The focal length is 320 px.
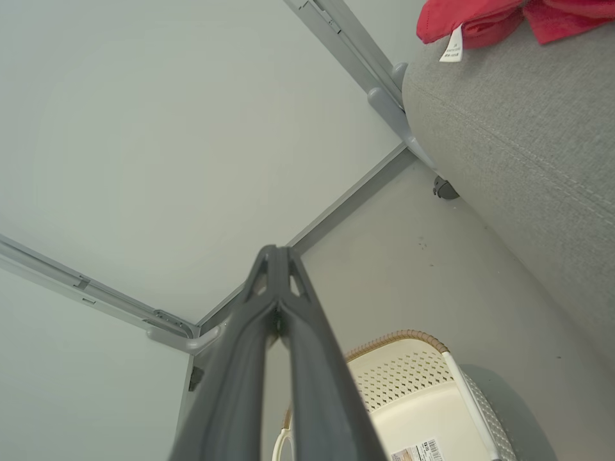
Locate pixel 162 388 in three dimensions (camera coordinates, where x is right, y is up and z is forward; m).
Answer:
(-0.425, -0.468, 0.869)

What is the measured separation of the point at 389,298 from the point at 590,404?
1.122 feet

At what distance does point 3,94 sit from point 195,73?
17.25 inches

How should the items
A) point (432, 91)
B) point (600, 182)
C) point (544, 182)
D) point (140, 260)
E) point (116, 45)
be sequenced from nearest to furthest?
point (600, 182) < point (544, 182) < point (432, 91) < point (116, 45) < point (140, 260)

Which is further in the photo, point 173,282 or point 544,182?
point 173,282

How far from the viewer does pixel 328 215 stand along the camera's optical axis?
98.7 centimetres

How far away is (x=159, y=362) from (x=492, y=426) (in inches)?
34.41

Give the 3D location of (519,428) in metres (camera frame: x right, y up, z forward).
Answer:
(0.276, -0.259, 0.435)

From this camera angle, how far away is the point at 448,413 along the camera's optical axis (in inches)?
19.40

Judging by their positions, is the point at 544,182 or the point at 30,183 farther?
the point at 30,183

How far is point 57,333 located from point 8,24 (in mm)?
723

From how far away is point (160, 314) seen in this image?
1.05m

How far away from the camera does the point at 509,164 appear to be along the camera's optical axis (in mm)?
275

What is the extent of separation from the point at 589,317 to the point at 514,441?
269 mm

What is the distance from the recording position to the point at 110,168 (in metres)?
0.74

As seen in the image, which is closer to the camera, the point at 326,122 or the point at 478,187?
the point at 478,187

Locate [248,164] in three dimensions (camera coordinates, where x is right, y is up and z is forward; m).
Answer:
(-0.153, 0.170, 0.796)

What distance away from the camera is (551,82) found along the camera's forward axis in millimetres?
250

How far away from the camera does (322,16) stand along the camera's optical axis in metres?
0.64

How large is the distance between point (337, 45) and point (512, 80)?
48.9 centimetres

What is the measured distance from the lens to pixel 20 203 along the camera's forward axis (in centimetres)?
75.0

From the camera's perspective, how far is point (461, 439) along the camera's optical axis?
46.2cm

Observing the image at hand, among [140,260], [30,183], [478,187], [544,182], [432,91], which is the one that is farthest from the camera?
[140,260]
